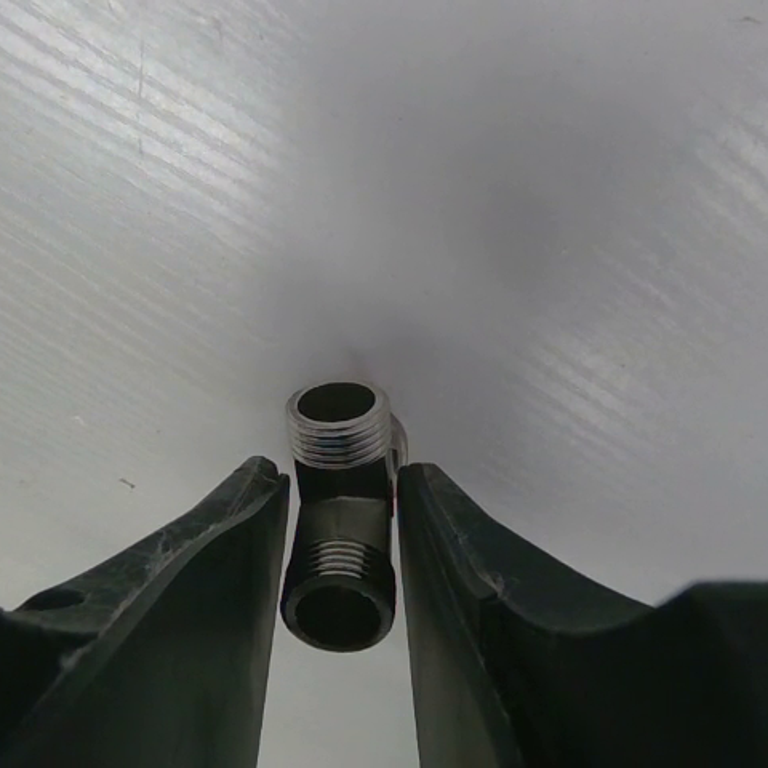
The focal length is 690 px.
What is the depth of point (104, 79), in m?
0.127
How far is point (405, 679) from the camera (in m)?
0.209
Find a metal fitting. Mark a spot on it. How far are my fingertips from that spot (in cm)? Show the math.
Where the fingertips would meet: pixel (340, 466), depth ≈ 14.9 cm
Metal fitting: pixel (349, 448), depth ≈ 12.9 cm
Ahead = object depth - fingertip depth = 12.9 - 14.9 = -2.0 cm
Right of the fingertips ≈ 0.2 cm
Down from the fingertips ≈ -0.6 cm
Straight-line distance = sqrt(ahead^2 + right^2 + down^2) = sqrt((-2.0)^2 + 0.2^2 + (-0.6)^2) = 2.1 cm
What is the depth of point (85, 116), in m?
0.130
